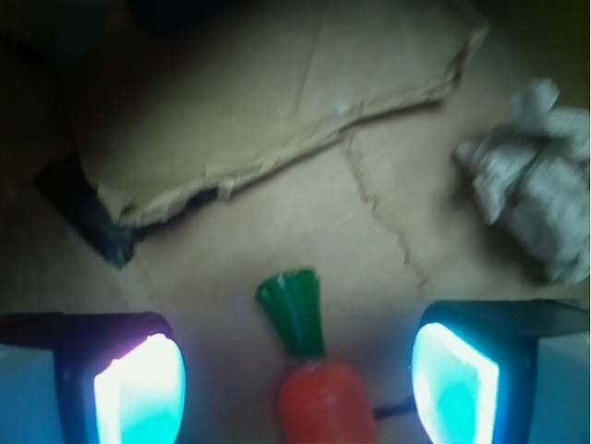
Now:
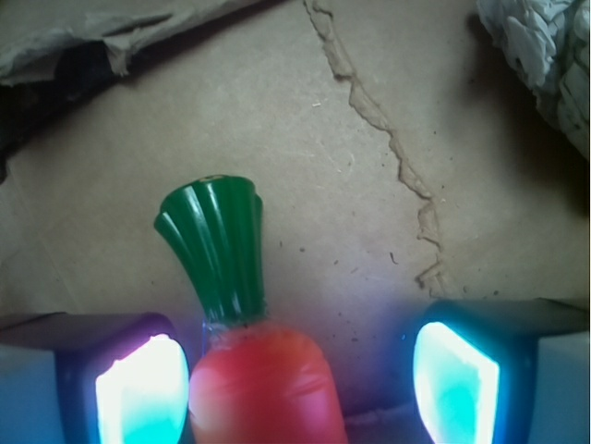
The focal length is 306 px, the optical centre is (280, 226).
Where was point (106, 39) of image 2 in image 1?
[220, 182]
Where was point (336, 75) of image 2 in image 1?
[364, 196]
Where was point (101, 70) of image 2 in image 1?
[209, 192]
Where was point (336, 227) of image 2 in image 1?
[365, 294]
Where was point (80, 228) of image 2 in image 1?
[192, 293]
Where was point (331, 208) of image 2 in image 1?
[362, 282]
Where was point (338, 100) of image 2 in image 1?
[365, 212]
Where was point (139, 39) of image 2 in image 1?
[240, 181]
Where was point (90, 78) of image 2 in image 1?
[201, 196]
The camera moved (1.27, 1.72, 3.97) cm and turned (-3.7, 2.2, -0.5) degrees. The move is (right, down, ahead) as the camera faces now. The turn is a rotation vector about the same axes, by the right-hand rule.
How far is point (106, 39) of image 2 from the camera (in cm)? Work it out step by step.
Same point in image 1: (220, 182)
Lens distortion: too large to triangulate
Depth ≈ 6.0 cm
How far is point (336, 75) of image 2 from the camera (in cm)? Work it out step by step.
Same point in image 1: (364, 196)
Lens distortion: small
Without the rotation = (364, 196) rotated by (3.7, -2.2, 0.5) degrees = (352, 177)
Parallax in y = 177 - 75 = 102 px
Pixels from centre = 177 - 226 = -49 px
Depth = (focal length * move down - pixels from centre * move ahead) / parallax = (306 * 1.72 - (-49) * 3.97) / 102 = (526.32 - (-194.53)) / 102 = 720.85 / 102 = 7.1 cm
